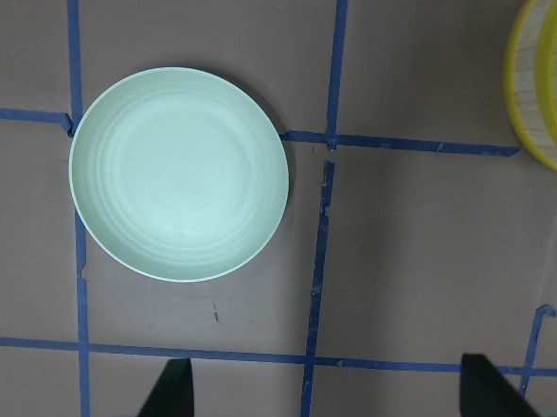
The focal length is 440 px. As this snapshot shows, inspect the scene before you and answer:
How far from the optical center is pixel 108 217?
42.8 cm

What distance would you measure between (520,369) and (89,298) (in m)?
0.472

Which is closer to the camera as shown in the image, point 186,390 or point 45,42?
point 186,390

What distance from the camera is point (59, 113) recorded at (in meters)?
0.421

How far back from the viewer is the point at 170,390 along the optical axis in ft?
0.410

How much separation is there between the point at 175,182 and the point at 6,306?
228 mm

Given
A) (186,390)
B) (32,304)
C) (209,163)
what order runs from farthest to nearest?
(32,304) > (209,163) > (186,390)

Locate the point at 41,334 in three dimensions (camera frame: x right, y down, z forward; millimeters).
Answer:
(-252, 134, 471)

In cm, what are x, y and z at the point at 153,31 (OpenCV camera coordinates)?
(-11.3, -16.2, 40.5)

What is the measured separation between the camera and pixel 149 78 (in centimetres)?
39.1

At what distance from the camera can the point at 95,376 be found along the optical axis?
0.481m

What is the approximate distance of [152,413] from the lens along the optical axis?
0.375ft

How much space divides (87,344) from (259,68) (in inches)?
13.34

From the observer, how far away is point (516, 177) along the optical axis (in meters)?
0.432

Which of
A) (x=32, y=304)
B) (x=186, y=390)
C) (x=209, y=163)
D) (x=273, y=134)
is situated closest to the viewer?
(x=186, y=390)

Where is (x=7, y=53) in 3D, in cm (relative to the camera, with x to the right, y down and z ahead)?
(-24.9, -14.3, 40.9)

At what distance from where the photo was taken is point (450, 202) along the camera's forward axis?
0.438 m

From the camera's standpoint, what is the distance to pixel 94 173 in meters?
0.421

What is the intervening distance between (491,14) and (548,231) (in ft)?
0.729

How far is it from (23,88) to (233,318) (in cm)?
30.2

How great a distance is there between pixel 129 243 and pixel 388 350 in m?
0.294

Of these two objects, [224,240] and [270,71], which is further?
[224,240]

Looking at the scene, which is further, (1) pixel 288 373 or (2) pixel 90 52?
(1) pixel 288 373
